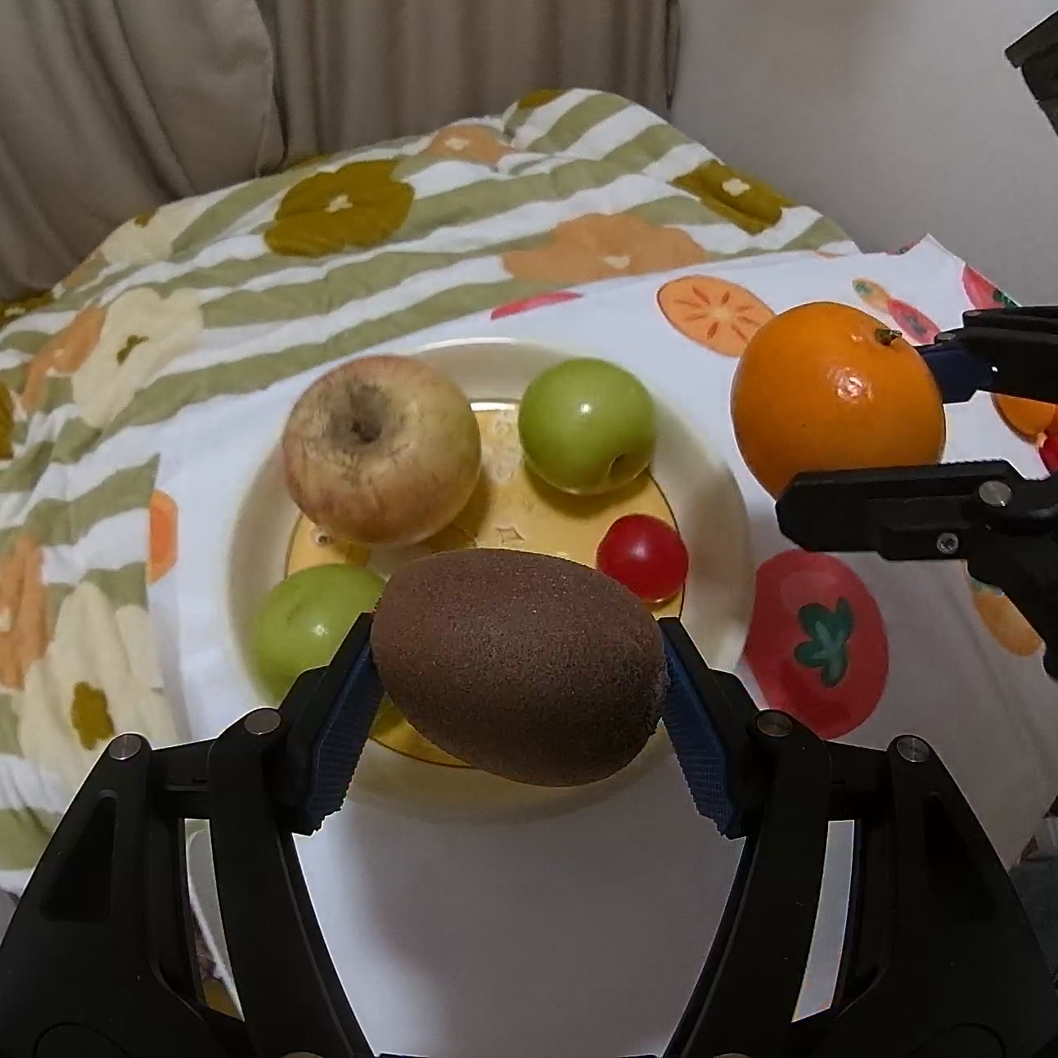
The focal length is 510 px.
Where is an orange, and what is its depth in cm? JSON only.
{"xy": [830, 391], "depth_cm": 8.9}
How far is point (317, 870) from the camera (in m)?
0.131
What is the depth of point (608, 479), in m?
0.185
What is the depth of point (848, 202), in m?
0.750
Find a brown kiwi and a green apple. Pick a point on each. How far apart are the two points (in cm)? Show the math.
Brown kiwi: at (525, 664), depth ~ 8.5 cm
Green apple: at (585, 413), depth ~ 17.5 cm
Offset across the image ~ 6.2 cm
Depth offset = 17.5 - 8.5 = 9.0 cm
Straight-line distance = sqrt(offset across the image**2 + depth offset**2) = sqrt(6.2**2 + 9.0**2) = 10.9 cm
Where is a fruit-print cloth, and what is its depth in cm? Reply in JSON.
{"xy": [248, 309], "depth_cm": 56.8}
